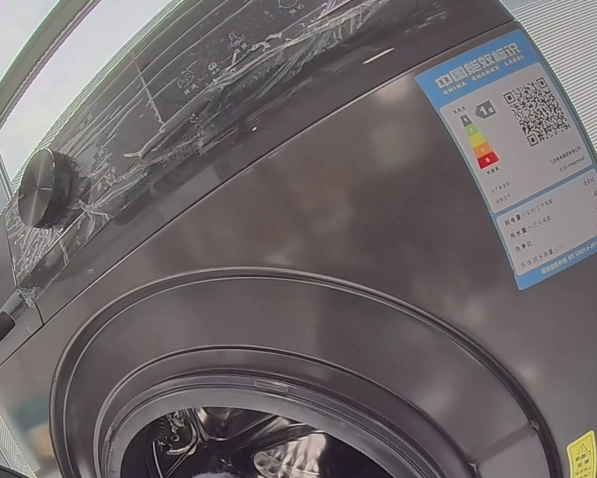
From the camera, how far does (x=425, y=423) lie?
16.8cm

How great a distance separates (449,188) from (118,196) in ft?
0.606

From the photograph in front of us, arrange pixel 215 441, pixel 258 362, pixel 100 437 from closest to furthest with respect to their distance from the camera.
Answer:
pixel 258 362 → pixel 100 437 → pixel 215 441

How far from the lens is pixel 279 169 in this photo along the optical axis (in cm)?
17.1

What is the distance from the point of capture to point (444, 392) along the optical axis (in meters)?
0.164

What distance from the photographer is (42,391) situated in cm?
22.9

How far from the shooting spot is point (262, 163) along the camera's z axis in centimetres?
17.2

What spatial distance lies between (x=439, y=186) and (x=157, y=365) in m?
0.206

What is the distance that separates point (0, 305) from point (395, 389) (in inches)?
13.20

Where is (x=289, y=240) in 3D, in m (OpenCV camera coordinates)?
(-0.005, 0.001, 0.174)

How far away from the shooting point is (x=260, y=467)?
1.641ft

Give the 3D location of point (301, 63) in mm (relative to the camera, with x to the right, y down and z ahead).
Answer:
(5, -88, 162)

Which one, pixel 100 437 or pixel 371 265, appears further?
pixel 100 437

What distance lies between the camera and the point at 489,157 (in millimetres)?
152

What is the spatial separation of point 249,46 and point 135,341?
202 millimetres

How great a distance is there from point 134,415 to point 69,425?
10.5 centimetres

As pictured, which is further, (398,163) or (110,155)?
(110,155)

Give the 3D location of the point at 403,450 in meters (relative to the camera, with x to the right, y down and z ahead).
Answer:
(0.069, 0.119, 0.168)

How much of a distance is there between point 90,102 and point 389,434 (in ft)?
0.961

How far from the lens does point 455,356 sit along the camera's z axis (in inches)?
6.32

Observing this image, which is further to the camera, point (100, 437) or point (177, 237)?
point (100, 437)

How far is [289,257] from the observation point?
0.175m

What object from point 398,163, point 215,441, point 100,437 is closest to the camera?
point 398,163
